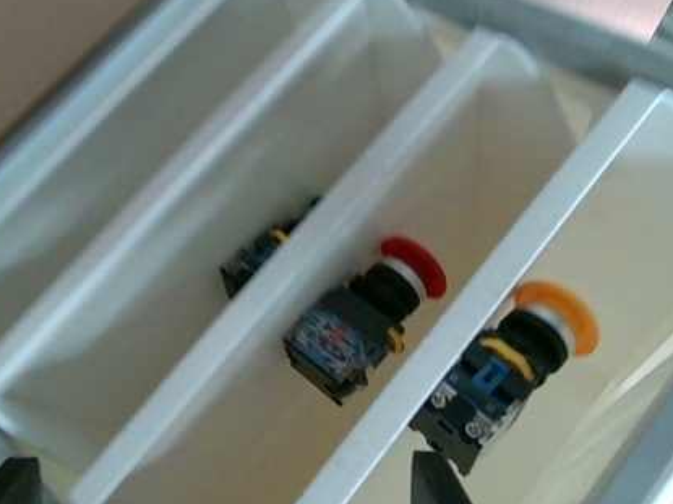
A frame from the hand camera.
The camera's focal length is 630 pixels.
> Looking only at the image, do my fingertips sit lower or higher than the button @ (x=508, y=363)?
lower
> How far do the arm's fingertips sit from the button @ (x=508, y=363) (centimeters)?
around 12.7 centimeters
